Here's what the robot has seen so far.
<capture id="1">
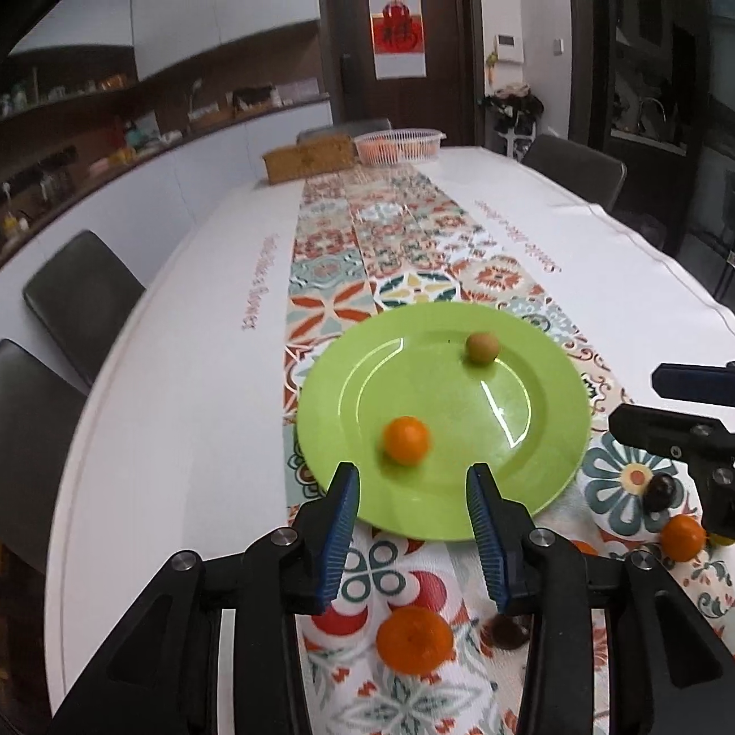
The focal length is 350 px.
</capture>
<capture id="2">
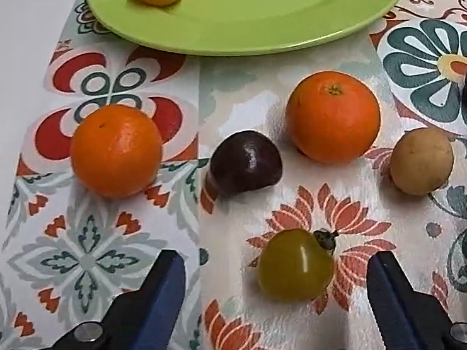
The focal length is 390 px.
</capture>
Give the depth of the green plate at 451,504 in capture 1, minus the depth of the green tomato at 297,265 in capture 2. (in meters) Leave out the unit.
0.078
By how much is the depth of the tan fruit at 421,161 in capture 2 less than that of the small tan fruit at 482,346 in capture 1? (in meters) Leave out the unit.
0.131
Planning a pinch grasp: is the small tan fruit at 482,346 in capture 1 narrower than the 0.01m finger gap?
no
